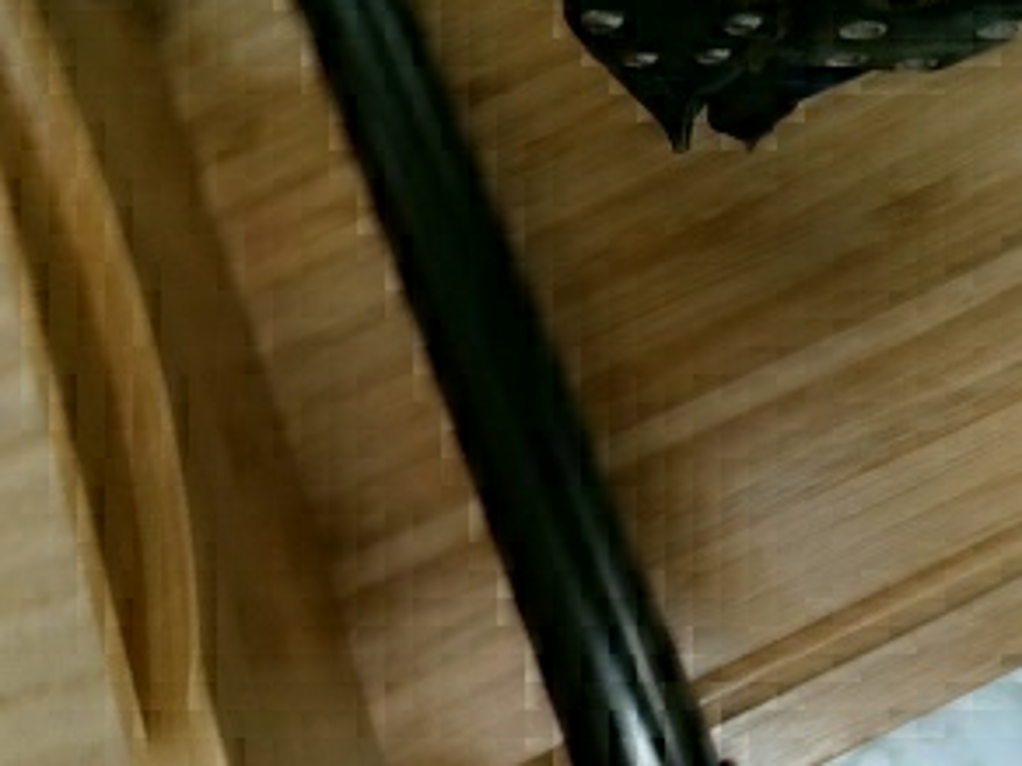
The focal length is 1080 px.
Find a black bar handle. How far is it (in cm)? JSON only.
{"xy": [624, 704], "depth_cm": 16.7}
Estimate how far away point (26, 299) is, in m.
0.159
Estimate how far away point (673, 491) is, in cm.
23.6
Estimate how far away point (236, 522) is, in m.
0.181
